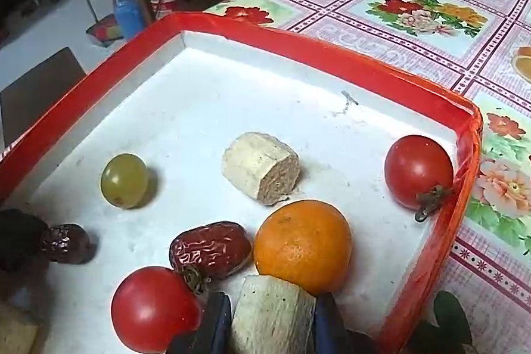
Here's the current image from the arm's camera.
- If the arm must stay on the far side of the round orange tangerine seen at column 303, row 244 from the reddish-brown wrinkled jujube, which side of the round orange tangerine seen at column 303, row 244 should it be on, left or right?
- Right.
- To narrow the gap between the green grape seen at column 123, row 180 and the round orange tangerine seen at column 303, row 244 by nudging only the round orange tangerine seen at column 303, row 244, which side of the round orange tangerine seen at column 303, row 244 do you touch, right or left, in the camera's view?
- Right.
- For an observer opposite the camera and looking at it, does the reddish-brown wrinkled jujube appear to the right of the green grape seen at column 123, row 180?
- No.
